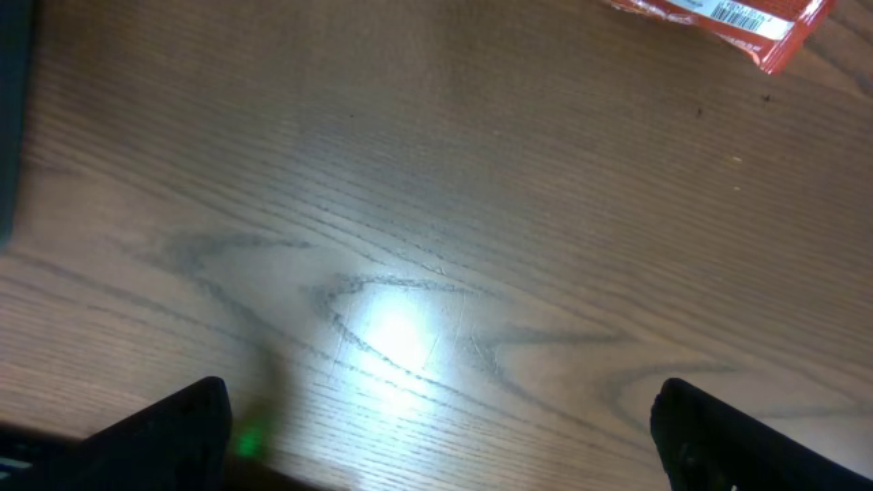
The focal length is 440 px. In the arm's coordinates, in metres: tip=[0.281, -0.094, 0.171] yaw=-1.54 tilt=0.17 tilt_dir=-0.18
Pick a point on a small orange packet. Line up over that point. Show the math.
Small orange packet: pixel (765, 26)
Going straight down, the gripper lands at: (427, 216)
Gap right in the image: about 0.167 m
Gap up in the image: about 0.103 m
Image right, in the arm's axes = (cos(yaw), sin(yaw)) = (cos(-1.54), sin(-1.54)) = (0.031, -1.000)
Image up, in the arm's axes = (-sin(yaw), cos(yaw)) = (1.000, 0.031)
Move = gap right * image right + gap up * image up = 0.167 * (0.031, -1.000) + 0.103 * (1.000, 0.031) = (0.108, -0.164) m
Goal = tip + move = (0.281, -0.094) + (0.108, -0.164) = (0.389, -0.258) m
Length of the move = sqrt(0.108^2 + (-0.164)^2) = 0.196 m
Lined up before moving (within 0.02 m)? 0.196 >= 0.02, so no
